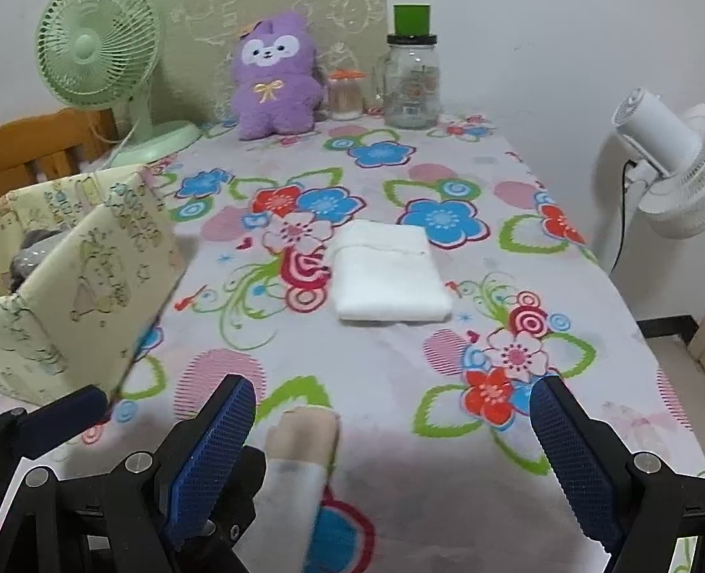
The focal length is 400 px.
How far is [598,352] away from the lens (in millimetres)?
214

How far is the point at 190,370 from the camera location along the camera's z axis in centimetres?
23.3

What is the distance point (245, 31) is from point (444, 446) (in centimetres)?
65.7

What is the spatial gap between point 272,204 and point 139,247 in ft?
0.559

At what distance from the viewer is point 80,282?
0.605 ft

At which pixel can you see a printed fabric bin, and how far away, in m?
[66, 297], 0.173 m

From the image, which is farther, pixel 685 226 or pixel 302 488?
pixel 685 226

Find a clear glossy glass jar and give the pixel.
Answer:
(410, 88)

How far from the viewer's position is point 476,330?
0.242 meters

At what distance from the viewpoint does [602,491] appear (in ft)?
0.205

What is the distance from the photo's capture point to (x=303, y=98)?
0.540m

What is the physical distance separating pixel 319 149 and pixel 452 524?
0.463 metres

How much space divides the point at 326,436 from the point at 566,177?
0.772 meters

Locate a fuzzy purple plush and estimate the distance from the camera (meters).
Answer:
[275,81], 0.523 meters

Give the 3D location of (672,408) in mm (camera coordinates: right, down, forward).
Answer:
(190, 76, 172)

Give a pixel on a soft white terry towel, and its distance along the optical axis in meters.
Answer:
(387, 281), 0.245 meters

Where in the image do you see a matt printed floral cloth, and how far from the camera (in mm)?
(433, 348), 232 mm

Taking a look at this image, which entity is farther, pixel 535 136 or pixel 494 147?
pixel 535 136

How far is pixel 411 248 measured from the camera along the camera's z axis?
0.902ft

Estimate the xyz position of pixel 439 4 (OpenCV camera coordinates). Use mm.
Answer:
(135, -477, 536)

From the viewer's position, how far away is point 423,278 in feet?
0.828

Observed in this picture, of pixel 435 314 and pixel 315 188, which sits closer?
pixel 435 314
